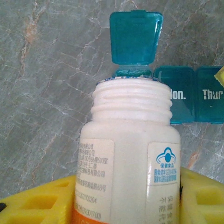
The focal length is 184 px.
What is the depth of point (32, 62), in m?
0.149
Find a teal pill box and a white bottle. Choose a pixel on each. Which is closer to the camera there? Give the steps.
Teal pill box: pixel (196, 100), depth ~ 12.6 cm
White bottle: pixel (131, 140), depth ~ 6.2 cm
Comparison: 6.2 < 12.6
Answer: white bottle
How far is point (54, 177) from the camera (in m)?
0.145
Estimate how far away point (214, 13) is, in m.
0.153
